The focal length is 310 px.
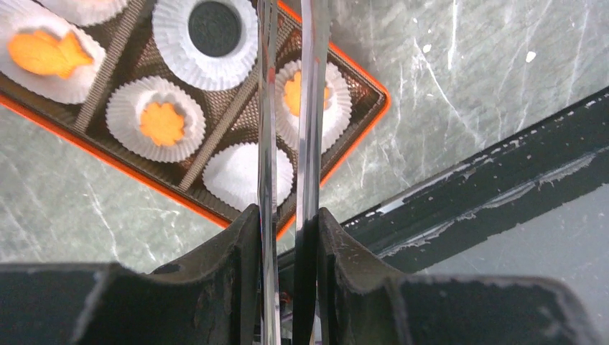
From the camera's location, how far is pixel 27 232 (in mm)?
376

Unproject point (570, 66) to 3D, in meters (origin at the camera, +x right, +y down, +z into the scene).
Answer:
(0.272, -0.110, 0.312)

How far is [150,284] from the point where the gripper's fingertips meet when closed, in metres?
0.109

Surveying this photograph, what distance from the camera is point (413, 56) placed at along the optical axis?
304mm

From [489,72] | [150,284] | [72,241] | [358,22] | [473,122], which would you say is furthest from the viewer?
[72,241]

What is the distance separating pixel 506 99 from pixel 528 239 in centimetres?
19.7

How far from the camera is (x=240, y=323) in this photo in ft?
0.281

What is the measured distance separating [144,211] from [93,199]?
0.192ft

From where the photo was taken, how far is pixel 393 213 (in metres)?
0.380

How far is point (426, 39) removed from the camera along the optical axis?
0.978 ft

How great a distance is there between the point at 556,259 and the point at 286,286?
0.367 m

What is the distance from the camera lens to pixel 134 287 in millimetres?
39

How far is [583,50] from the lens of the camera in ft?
1.004

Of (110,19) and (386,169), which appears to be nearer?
(110,19)

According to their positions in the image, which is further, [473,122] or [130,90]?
[473,122]

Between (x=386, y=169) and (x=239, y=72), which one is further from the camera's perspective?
(x=386, y=169)

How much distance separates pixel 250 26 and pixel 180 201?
174mm

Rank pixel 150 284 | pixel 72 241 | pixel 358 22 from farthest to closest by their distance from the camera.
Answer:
pixel 72 241 > pixel 358 22 > pixel 150 284

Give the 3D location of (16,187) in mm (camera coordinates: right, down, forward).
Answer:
(-328, 15, 350)

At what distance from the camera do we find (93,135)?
285 mm

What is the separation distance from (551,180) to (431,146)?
0.509 ft

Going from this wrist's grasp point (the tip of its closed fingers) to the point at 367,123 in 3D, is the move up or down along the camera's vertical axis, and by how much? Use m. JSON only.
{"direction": "up", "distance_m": 0.064}

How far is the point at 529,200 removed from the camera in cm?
37.3

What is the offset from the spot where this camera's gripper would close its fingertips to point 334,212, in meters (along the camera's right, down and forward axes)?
(0.043, 0.029, 0.229)

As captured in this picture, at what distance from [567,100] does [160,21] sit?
41.2 cm

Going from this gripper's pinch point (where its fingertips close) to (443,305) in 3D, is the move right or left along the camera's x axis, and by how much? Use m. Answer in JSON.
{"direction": "right", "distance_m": 0.020}

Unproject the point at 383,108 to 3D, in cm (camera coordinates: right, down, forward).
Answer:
(6.9, -5.6, 26.7)
